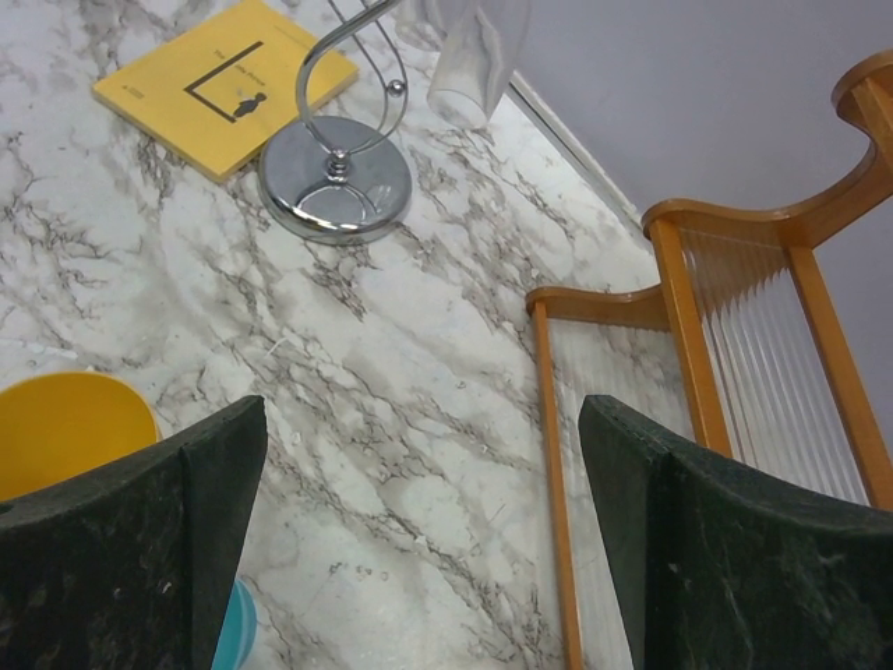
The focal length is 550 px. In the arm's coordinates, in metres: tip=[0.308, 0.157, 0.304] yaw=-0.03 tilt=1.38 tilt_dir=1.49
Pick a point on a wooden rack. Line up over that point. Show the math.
Wooden rack: pixel (671, 309)
Going straight down, the gripper lands at: (328, 548)
Offset right in the picture ≈ 0.204 m
Offset up in the picture ≈ 0.138 m
Picture right, in the arm's axes = (cos(yaw), sin(yaw)) = (cos(-0.03), sin(-0.03)) = (1.000, -0.030)
Picture up, in the arm's axes = (-sin(yaw), cos(yaw)) = (0.030, 1.000)
Move = offset right × picture right + offset up × picture up = 0.204 × (1.000, -0.030) + 0.138 × (0.030, 1.000) = (0.208, 0.132) m
New position = tip + move = (0.308, 0.157) + (0.208, 0.132) = (0.516, 0.289) m
Length of the move = √(0.208² + 0.132²) = 0.246 m
Lined up before moving (within 0.02 m)? 0.246 ≥ 0.02, so no
